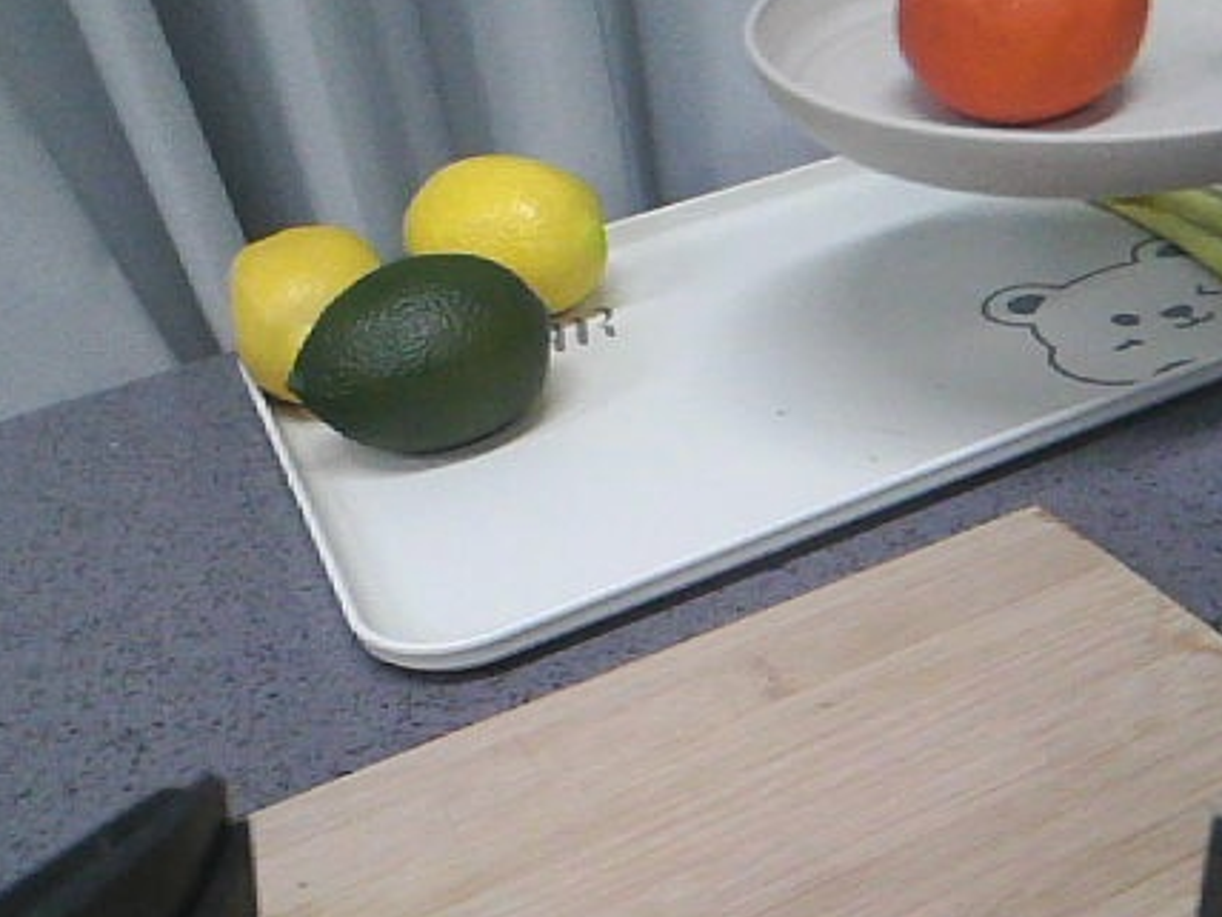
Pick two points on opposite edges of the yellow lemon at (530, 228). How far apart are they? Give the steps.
Physical span ~ 7.5 cm
Edges: (424, 184), (605, 260)
Span in pixels = sqrt((605 - 424)**2 + (260 - 184)**2) = 196 px
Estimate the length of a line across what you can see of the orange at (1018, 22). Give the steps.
Physical span ~ 7.1 cm
Edges: (897, 22), (1146, 22)
Span in pixels = 1146 - 897 = 249 px
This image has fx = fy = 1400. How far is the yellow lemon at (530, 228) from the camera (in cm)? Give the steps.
Distance from the camera = focal length * physical span / span in pixels = 1400 * 7.5 / 196 = 53.6 cm
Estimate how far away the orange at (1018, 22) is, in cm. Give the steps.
Distance from the camera = focal length * physical span / span in pixels = 1400 * 7.1 / 249 = 39.9 cm
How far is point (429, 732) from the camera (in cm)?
36.5
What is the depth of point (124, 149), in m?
0.560
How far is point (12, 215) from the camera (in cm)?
53.4
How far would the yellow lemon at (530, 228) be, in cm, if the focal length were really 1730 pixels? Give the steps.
Distance from the camera = focal length * physical span / span in pixels = 1730 * 7.5 / 196 = 66.2 cm
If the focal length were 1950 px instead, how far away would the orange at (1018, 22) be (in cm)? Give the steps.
Distance from the camera = focal length * physical span / span in pixels = 1950 * 7.1 / 249 = 55.6 cm
